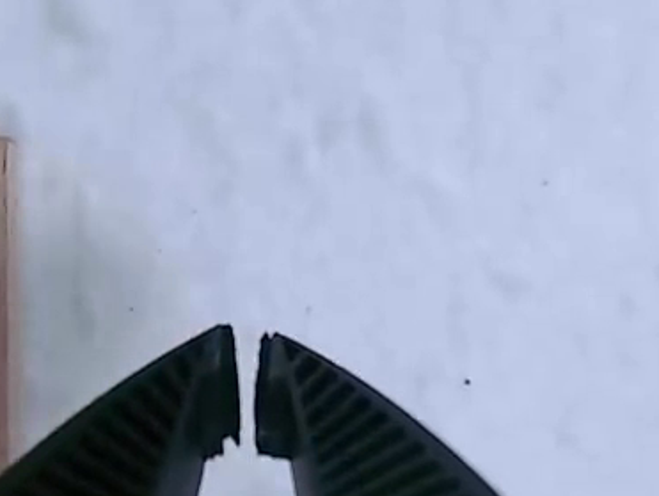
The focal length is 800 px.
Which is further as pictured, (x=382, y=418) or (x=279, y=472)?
(x=279, y=472)

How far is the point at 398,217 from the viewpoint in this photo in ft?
0.570

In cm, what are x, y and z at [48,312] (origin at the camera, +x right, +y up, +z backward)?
(-5.9, -1.3, -16.6)

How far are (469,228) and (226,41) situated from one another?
2.60 inches

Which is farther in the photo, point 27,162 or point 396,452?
point 27,162

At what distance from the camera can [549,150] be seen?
177 mm

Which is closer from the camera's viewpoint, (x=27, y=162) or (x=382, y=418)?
(x=382, y=418)

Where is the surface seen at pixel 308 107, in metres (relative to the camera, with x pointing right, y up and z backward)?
(-0.005, 0.030, -0.171)

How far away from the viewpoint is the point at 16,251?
0.536 feet

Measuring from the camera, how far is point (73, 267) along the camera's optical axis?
16.6 cm

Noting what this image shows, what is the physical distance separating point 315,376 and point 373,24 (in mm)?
87

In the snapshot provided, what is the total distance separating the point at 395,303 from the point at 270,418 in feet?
0.195

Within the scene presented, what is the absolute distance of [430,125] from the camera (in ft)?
0.572

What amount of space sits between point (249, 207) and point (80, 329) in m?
0.044

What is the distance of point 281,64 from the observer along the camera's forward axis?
0.560ft

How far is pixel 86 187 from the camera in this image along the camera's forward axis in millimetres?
166

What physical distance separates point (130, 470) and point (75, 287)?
78 millimetres

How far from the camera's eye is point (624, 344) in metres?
0.180

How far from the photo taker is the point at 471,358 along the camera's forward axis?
0.578ft

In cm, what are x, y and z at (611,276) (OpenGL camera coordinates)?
(6.2, -0.6, -17.9)
